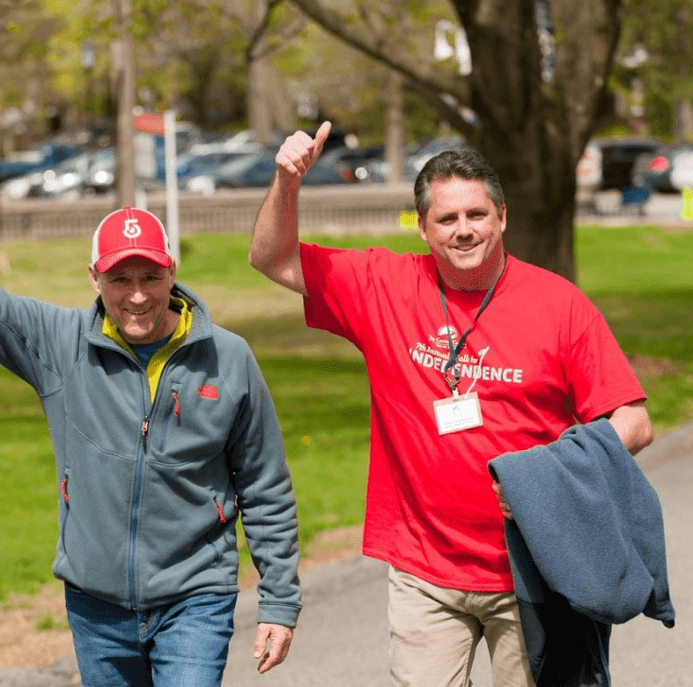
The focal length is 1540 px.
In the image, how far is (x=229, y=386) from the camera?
13.1 ft

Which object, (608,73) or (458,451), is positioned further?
(608,73)

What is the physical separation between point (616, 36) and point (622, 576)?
10.4 metres

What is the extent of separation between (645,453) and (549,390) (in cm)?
676

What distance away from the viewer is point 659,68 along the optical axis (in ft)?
170

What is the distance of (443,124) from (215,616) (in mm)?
55495

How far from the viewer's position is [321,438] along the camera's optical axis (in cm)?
1098

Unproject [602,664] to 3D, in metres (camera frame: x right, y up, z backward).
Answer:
(0.65, -0.82, -3.92)

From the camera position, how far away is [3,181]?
50886 millimetres

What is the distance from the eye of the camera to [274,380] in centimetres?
1367

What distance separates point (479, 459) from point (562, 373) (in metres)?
0.31

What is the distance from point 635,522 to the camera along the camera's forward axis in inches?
150

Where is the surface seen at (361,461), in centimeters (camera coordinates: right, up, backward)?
(10, -79, -1028)

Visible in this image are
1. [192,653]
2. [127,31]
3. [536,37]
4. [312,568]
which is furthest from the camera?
[127,31]

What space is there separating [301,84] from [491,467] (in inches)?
2368

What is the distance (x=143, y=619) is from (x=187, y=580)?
6.0 inches

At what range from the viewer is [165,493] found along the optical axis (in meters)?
3.88

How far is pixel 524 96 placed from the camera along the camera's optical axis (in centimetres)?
1262

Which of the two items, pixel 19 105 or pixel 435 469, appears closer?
pixel 435 469

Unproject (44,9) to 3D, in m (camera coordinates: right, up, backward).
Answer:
(-11.34, 12.55, -57.77)

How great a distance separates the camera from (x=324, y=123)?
4.19m

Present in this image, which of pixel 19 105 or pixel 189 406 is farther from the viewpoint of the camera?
pixel 19 105

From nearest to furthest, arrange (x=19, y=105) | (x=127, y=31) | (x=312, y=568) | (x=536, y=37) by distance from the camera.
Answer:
(x=312, y=568) → (x=536, y=37) → (x=127, y=31) → (x=19, y=105)
